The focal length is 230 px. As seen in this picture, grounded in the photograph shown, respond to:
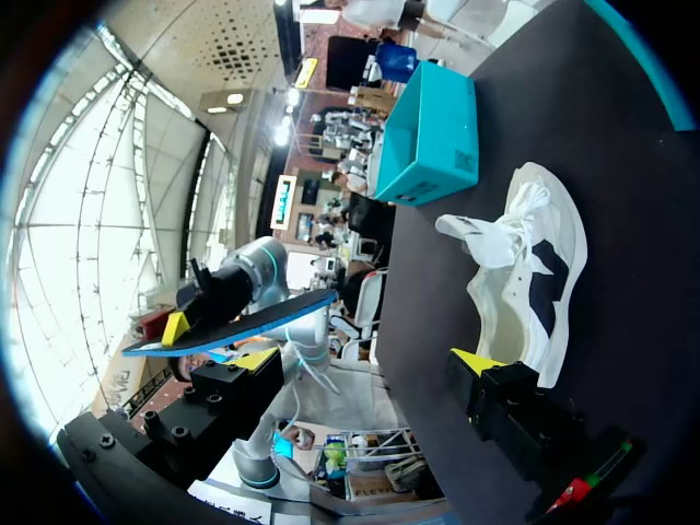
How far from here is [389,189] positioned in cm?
58.3

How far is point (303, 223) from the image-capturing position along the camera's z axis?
22.287 feet

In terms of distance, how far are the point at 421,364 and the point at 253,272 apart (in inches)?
18.30

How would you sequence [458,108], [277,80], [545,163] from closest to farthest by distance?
[545,163], [458,108], [277,80]

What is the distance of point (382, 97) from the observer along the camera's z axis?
163.05 inches

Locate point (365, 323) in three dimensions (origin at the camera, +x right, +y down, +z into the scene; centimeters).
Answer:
(0.4, 37.9, 158.6)

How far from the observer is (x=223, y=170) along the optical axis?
550.2 cm

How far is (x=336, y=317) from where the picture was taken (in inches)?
128.30

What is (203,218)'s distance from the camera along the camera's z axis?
5.39 meters

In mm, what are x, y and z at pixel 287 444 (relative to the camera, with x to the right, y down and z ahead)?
(-644, 1448, 1413)

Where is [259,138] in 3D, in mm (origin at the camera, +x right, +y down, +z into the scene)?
(-3124, -3874, 5516)

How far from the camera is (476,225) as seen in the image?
186 mm

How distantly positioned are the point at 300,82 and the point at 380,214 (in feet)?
17.00

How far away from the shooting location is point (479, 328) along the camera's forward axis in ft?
1.20

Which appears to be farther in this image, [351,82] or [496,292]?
[351,82]

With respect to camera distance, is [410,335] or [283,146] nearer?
[410,335]

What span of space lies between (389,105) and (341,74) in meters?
1.75

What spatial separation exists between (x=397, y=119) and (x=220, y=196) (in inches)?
274.34

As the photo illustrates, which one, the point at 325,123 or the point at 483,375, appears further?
the point at 325,123

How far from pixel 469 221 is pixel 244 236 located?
24.533ft

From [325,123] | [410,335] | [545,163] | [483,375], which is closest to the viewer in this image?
[483,375]

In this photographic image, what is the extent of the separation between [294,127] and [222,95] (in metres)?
2.53

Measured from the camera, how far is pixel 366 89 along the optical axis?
4104mm
